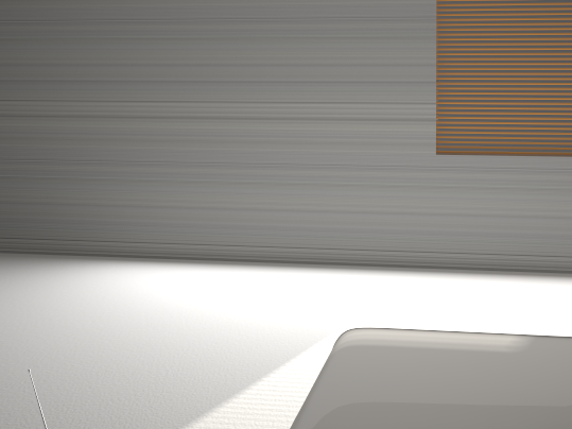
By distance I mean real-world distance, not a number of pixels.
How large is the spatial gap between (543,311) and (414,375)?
2670 mm

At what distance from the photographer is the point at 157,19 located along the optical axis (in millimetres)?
5630

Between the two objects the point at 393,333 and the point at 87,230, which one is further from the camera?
the point at 87,230

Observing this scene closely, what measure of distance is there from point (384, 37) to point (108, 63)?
1707 millimetres

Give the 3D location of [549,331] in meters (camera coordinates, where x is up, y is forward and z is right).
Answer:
(-0.52, 4.23, 1.17)

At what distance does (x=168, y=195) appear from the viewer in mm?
5791

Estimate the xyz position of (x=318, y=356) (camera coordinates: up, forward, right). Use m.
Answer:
(-0.57, 3.93, 0.14)

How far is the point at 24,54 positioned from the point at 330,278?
7.80 feet

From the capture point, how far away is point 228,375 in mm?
3714

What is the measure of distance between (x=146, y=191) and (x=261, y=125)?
2.72 feet

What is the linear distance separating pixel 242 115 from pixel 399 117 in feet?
3.09

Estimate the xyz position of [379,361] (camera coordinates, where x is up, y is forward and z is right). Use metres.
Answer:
(-0.33, 2.17, 0.21)

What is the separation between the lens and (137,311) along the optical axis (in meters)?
4.65

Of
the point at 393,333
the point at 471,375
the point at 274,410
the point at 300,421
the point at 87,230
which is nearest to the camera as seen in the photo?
the point at 300,421

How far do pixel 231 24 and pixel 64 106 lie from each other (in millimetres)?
1185

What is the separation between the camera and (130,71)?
5.72 metres

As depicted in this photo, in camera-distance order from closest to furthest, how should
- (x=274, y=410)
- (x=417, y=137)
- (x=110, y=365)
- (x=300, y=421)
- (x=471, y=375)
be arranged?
(x=300, y=421)
(x=471, y=375)
(x=274, y=410)
(x=110, y=365)
(x=417, y=137)

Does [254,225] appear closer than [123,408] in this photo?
No

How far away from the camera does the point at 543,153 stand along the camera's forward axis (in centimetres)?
536

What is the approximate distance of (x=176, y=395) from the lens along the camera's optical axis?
3.50 m

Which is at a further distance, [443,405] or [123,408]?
[123,408]

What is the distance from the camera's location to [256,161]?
5640 millimetres

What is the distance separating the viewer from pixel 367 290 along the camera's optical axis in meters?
5.02
